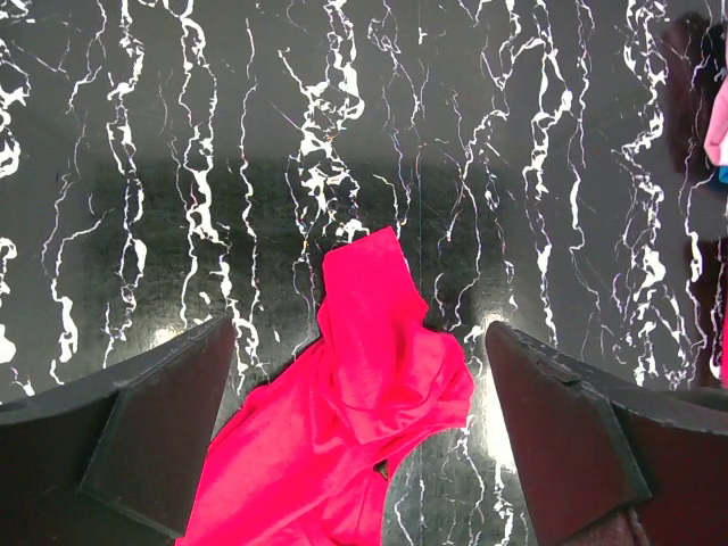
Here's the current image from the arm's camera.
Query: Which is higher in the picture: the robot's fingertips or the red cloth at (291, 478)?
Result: the robot's fingertips
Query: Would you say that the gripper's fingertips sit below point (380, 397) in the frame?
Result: no
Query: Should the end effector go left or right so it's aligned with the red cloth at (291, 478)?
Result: left
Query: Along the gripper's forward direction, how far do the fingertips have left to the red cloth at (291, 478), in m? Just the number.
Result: 0.025
